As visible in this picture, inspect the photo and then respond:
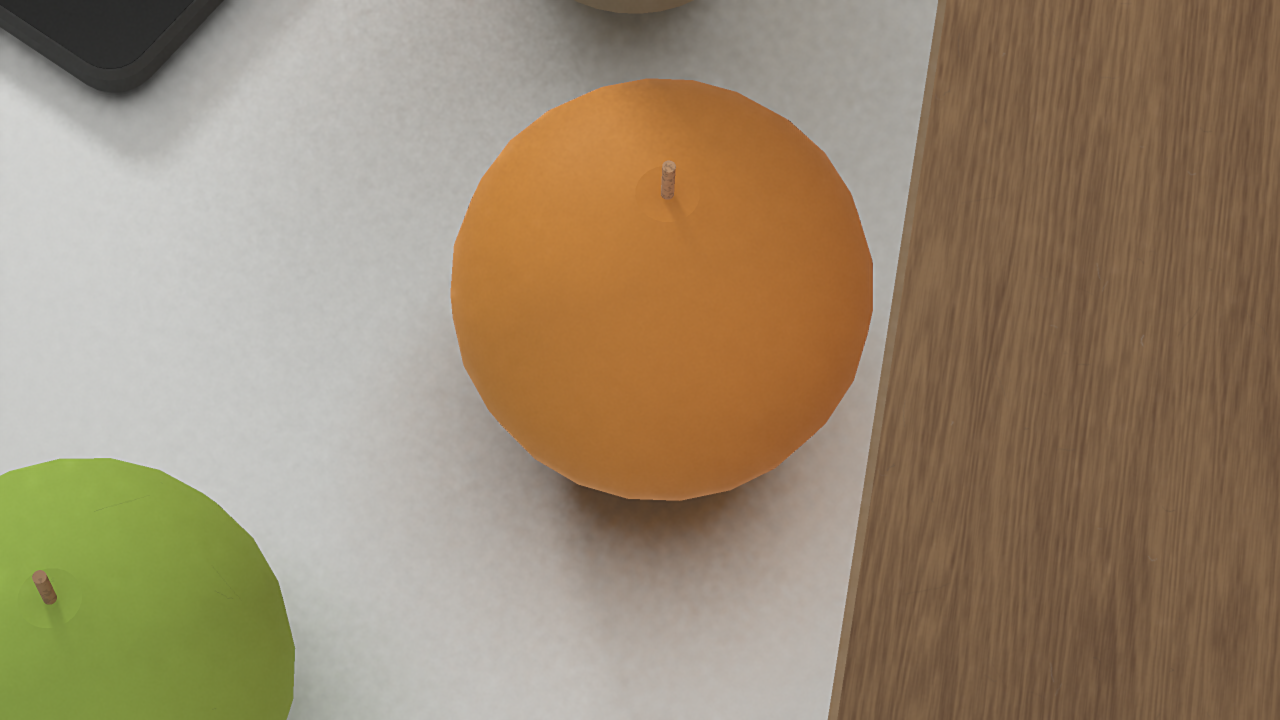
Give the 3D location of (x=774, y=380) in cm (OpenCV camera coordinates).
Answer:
(2.5, 0.4, 51.0)

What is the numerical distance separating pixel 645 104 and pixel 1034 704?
2.938 ft

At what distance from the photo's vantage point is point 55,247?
0.587 m

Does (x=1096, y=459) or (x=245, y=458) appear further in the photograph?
(x=1096, y=459)

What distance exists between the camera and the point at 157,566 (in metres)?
0.482

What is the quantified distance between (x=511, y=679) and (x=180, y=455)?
3.36 inches

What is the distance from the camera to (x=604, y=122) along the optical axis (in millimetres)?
518

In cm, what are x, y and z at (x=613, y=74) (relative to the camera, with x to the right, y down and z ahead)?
(-0.6, -6.4, 60.9)

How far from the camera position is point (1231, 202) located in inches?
58.87

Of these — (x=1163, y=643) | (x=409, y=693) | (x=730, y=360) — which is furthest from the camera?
(x=1163, y=643)

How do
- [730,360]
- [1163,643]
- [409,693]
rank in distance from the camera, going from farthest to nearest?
[1163,643] → [409,693] → [730,360]

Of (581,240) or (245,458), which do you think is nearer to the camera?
(581,240)

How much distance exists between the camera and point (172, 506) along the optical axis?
49.4 cm

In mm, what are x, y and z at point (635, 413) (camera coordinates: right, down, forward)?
(-1, 10, 508)

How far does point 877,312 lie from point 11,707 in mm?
209

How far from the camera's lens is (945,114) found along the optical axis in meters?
1.516

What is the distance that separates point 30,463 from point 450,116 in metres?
0.120

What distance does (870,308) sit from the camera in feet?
1.747

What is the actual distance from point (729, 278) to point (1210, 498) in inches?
37.82

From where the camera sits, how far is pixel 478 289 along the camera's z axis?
1.704 feet

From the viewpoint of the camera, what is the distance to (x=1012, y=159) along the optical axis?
4.936 feet

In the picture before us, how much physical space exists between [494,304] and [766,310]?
0.052 m

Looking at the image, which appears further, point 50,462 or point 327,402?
point 327,402
